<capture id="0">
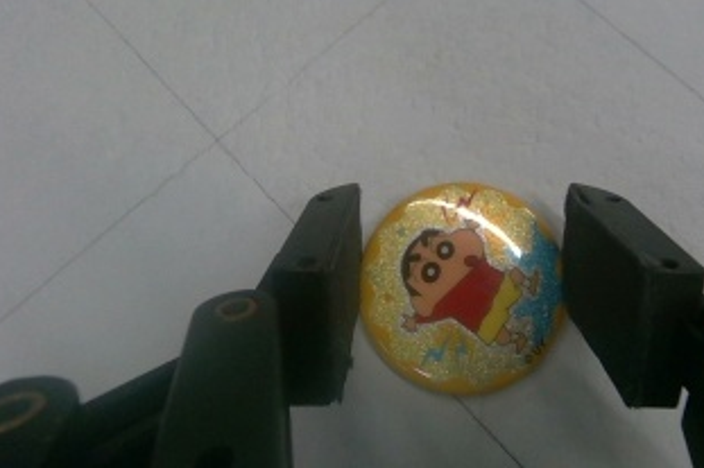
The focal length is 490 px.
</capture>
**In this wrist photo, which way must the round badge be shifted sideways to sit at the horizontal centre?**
left

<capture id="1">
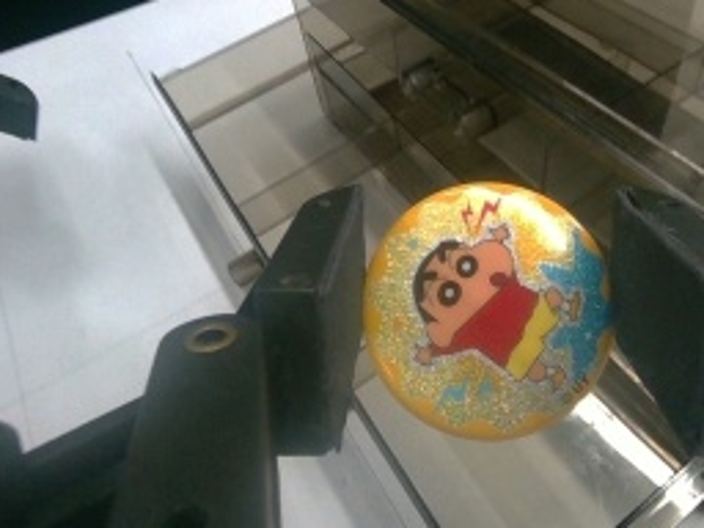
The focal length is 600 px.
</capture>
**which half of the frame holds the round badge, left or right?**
right

